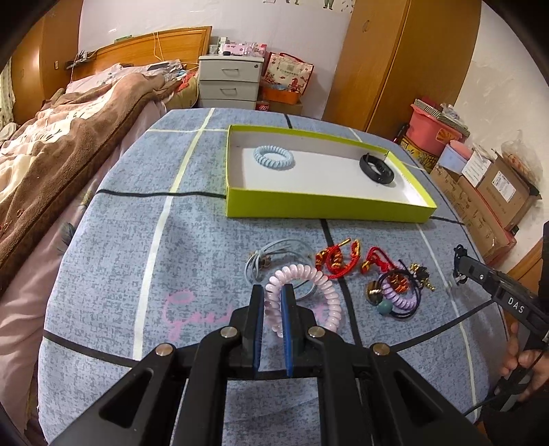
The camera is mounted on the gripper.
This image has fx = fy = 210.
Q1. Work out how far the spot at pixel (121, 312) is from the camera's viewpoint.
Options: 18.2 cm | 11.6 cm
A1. 11.6 cm

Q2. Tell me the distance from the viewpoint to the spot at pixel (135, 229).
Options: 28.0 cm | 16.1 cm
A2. 16.1 cm

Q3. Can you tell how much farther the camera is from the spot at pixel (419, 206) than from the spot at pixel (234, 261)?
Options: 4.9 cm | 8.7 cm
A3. 4.9 cm

